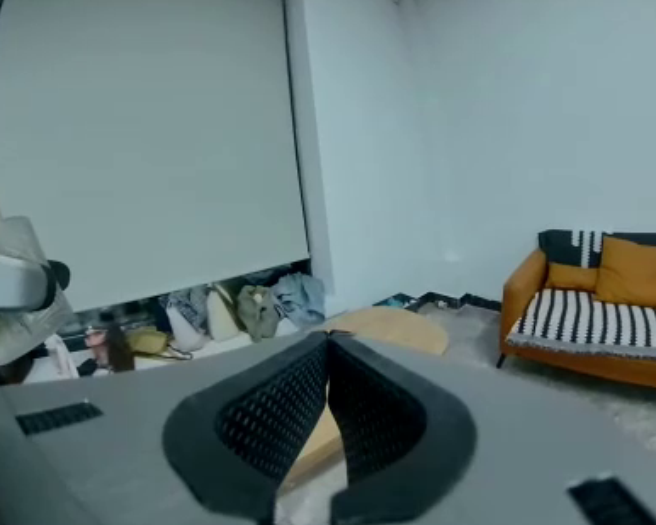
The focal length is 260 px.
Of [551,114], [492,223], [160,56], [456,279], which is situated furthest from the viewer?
[456,279]

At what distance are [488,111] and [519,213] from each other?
2.418ft

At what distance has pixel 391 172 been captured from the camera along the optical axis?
1656 mm

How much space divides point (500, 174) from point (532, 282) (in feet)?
2.625

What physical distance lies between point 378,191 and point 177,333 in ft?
4.526

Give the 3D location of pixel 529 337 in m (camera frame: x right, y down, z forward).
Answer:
(0.904, 0.386, 1.019)

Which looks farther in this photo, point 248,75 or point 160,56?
point 248,75

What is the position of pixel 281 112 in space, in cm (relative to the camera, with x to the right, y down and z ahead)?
(-28.9, -88.1, 134.6)

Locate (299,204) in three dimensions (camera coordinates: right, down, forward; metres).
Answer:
(-0.174, -0.350, 1.544)

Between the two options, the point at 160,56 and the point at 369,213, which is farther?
the point at 369,213

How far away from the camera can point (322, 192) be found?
4.590 ft

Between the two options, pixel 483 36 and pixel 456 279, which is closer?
pixel 483 36

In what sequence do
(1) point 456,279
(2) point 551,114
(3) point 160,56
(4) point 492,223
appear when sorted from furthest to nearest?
1. (1) point 456,279
2. (4) point 492,223
3. (2) point 551,114
4. (3) point 160,56

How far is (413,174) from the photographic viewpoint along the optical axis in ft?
5.881

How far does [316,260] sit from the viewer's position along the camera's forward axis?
1628mm

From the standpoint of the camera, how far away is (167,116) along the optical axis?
1.017 m

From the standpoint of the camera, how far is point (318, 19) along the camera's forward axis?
1.115m

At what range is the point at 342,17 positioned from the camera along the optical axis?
3.934ft

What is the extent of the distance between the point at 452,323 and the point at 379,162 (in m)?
1.279

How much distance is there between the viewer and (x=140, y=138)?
3.202 feet

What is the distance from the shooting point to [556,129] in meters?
1.102

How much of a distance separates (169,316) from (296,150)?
1138 mm

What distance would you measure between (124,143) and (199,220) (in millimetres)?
529
